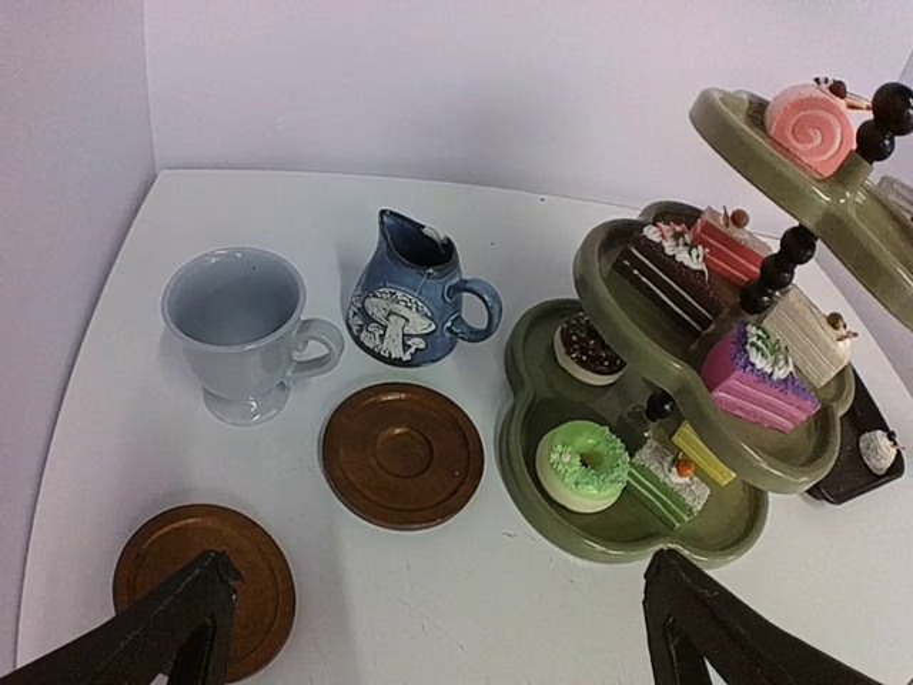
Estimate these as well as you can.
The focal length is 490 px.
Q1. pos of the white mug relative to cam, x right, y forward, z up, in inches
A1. (-5.5, 12.3, 0.1)

